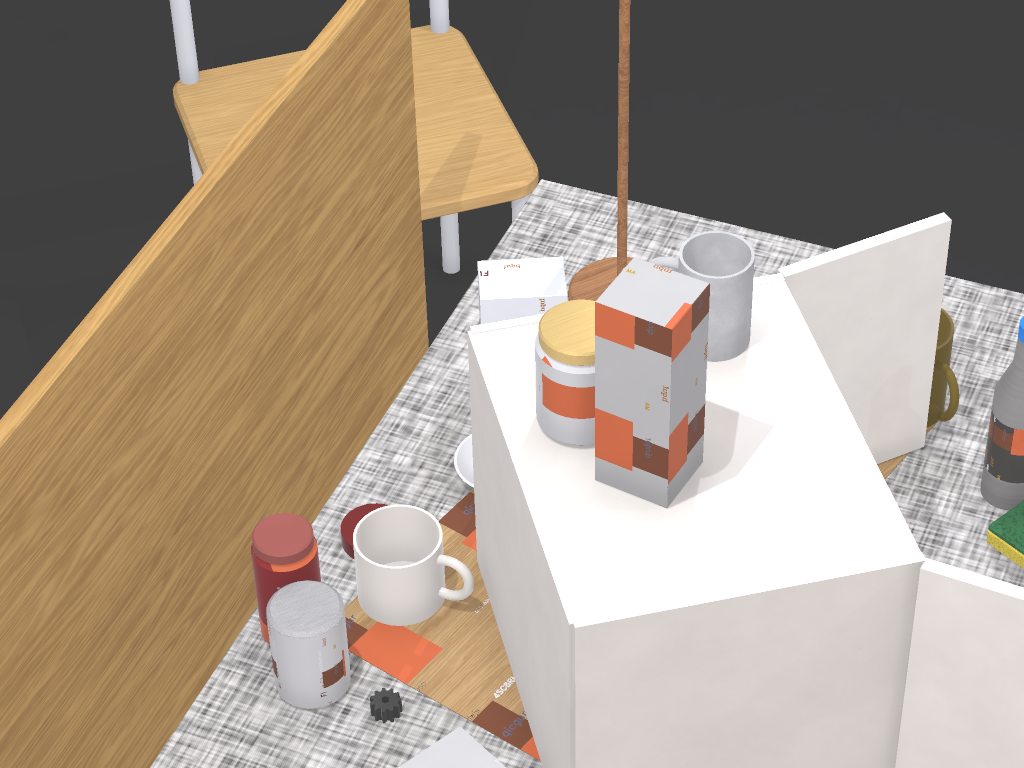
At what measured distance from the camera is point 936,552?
258.6 centimetres

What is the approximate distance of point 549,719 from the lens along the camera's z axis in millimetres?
2295

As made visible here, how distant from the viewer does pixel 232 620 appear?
2948mm

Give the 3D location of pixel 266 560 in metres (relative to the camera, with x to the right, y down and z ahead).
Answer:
(-0.235, 0.169, 2.418)

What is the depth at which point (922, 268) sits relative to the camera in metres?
2.516

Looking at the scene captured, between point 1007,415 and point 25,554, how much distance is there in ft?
3.225

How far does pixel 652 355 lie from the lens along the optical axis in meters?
2.091

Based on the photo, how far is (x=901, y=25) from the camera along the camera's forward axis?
4.539m

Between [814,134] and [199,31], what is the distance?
1134mm

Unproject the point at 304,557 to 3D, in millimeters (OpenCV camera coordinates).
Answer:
(-199, 166, 2423)

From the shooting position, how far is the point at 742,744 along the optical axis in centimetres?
225.2

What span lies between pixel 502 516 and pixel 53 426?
0.439 m

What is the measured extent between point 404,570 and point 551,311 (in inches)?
14.73

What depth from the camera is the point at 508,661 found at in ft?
8.157

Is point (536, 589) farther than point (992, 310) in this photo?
No
